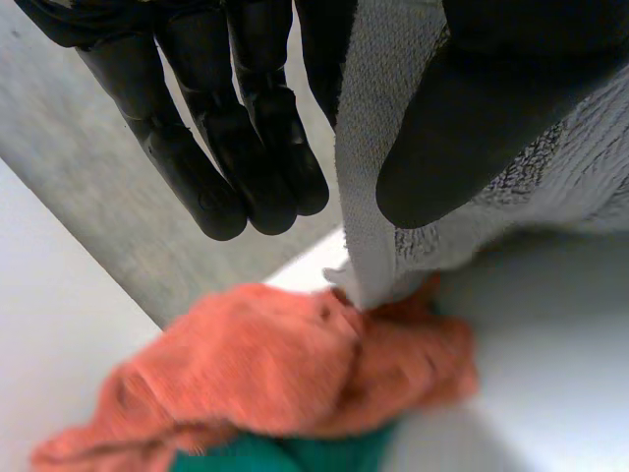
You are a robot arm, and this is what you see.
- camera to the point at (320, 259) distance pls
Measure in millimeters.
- 580 millimeters
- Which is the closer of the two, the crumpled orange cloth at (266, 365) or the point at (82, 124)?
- The crumpled orange cloth at (266, 365)
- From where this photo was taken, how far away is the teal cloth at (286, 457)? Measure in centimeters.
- 23.8 centimeters
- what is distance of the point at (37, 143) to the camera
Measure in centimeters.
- 52.4 centimeters
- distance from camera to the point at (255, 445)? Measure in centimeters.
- 25.1 centimeters
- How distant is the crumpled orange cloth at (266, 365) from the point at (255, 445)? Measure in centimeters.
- 6.1 centimeters
